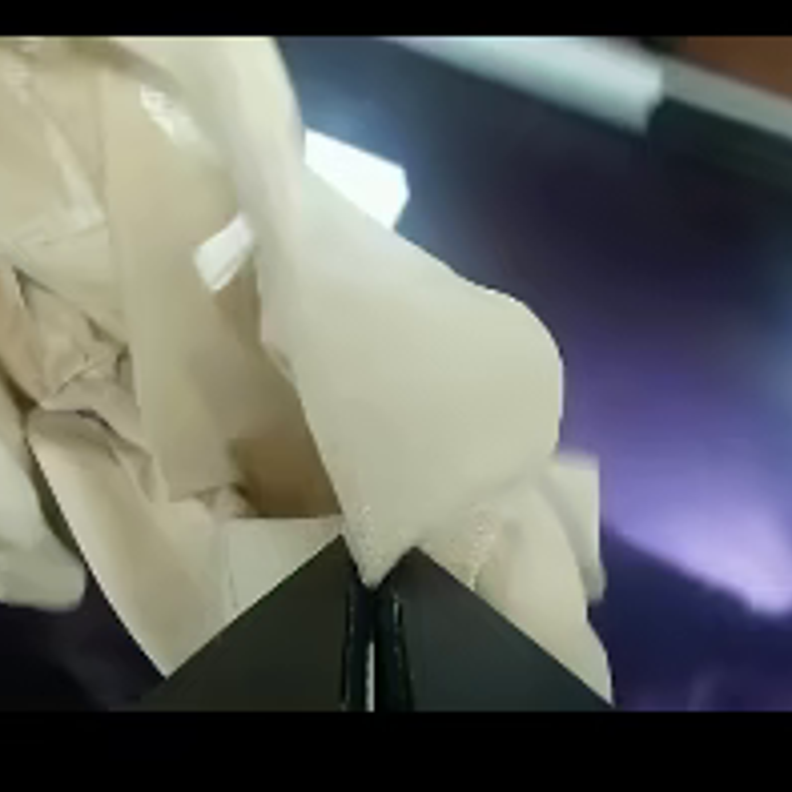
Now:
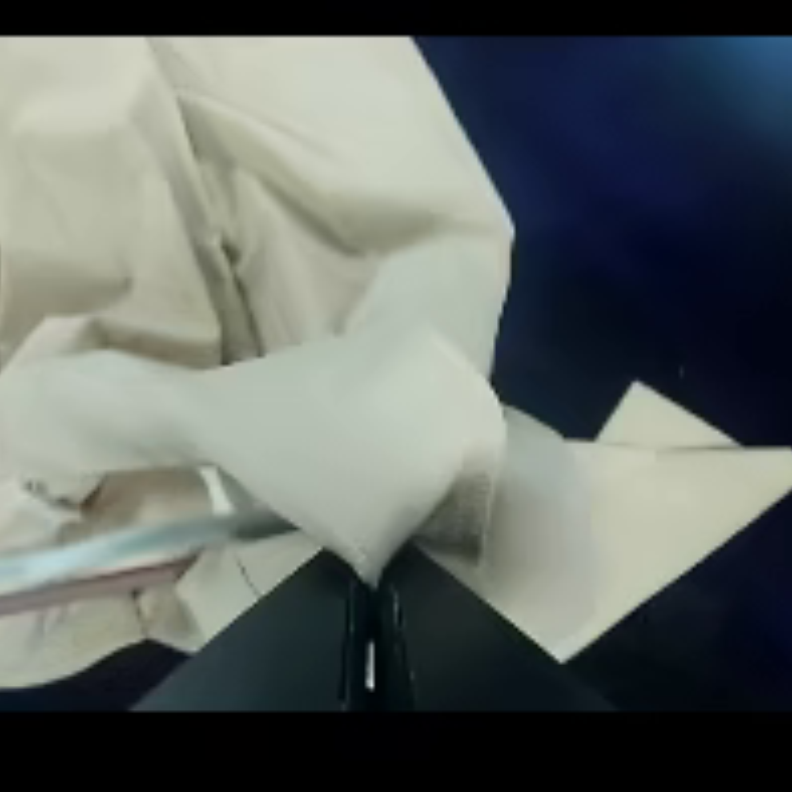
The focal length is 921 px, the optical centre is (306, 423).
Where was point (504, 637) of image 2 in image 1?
on the gripper
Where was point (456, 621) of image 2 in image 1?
on the gripper
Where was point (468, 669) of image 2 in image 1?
on the gripper
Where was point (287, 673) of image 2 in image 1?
on the gripper
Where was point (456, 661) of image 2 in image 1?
on the gripper
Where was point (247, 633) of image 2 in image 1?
on the gripper
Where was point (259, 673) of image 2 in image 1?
on the gripper
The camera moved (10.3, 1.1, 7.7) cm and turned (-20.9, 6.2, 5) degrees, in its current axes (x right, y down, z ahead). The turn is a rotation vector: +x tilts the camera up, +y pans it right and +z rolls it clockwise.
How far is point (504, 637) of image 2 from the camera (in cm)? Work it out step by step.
Match in image 1: it moves with the camera, so can't triangulate
Estimated depth ≈ 12.4 cm
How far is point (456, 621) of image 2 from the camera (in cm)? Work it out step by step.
Match in image 1: it moves with the camera, so can't triangulate
Estimated depth ≈ 13.0 cm
